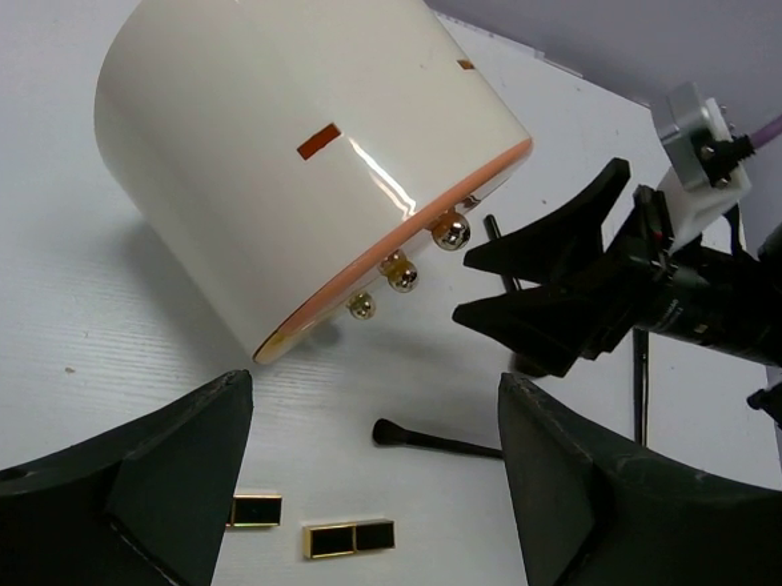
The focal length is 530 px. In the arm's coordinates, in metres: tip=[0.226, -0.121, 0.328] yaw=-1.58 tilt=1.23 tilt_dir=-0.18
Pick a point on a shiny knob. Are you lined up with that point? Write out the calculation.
Shiny knob: pixel (452, 232)
Where the gripper would land if lowered straight down: (213, 450)
Error right in the picture ≈ 0.091 m
Error up in the picture ≈ 0.114 m
Picture right, in the arm's axes = (cos(yaw), sin(yaw)) = (cos(-1.58), sin(-1.58)) = (-0.009, -1.000)
Picture up, in the arm's axes = (-sin(yaw), cos(yaw)) = (1.000, -0.009)
Move = error right × picture right + error up × picture up = 0.091 × (-0.009, -1.000) + 0.114 × (1.000, -0.009) = (0.113, -0.092) m
Target = tip + move = (0.226, -0.121) + (0.113, -0.092) = (0.339, -0.213) m
Length of the move = √(0.113² + (-0.092)²) = 0.146 m
Lined up (within 0.02 m)? 0.146 ≥ 0.02, so no
